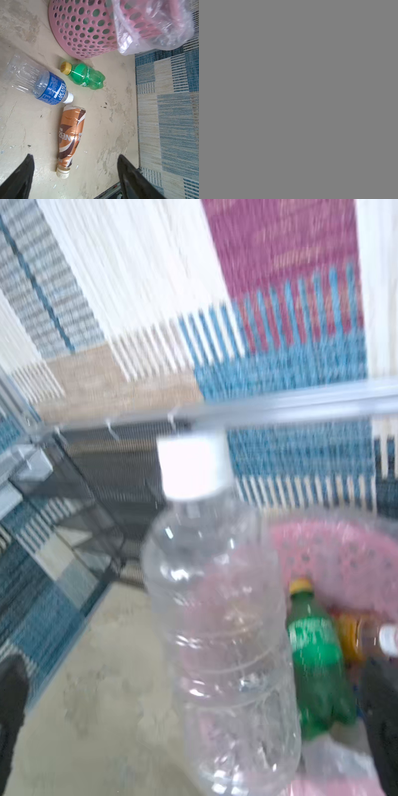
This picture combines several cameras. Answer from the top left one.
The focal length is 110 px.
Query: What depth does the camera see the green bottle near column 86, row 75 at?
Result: 307 mm
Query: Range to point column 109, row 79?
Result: 524 mm
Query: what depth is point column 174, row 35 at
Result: 195 mm
